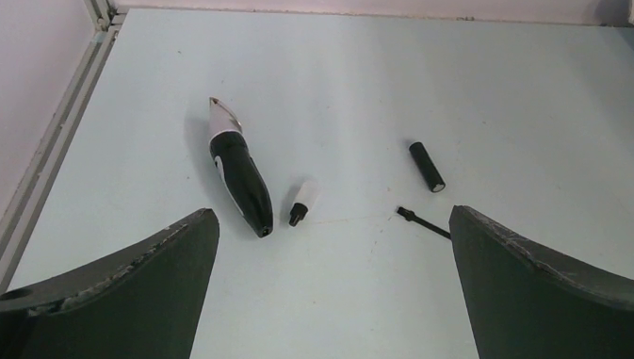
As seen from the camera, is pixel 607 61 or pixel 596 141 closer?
pixel 596 141

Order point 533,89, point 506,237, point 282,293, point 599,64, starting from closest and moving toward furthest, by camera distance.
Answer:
point 506,237
point 282,293
point 533,89
point 599,64

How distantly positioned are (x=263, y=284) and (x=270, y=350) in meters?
0.06

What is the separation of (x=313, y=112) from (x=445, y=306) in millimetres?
287

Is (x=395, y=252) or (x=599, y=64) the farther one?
(x=599, y=64)

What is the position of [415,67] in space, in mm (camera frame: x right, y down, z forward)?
(151, -171, 604)

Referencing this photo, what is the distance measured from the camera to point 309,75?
1.901 ft

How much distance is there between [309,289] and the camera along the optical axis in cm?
39.6

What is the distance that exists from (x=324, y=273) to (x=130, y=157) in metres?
0.26

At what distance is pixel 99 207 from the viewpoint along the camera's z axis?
1.439 ft

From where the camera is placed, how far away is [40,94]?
0.54 meters

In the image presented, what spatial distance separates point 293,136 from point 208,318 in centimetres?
23.5

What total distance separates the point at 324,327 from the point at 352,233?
10.2cm

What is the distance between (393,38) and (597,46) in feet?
1.19

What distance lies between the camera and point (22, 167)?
0.51 meters

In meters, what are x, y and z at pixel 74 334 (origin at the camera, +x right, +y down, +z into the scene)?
(-0.041, 0.026, 0.071)

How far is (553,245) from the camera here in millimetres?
434

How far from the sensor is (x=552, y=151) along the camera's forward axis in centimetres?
51.7

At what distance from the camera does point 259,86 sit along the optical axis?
0.56 meters

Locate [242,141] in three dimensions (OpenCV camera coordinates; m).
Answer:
(-0.083, -0.043, 0.460)

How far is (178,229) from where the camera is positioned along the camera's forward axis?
4.70 inches

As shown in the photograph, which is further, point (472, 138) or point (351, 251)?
point (472, 138)

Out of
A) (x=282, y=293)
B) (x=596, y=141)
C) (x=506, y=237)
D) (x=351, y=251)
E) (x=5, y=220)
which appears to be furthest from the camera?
(x=596, y=141)
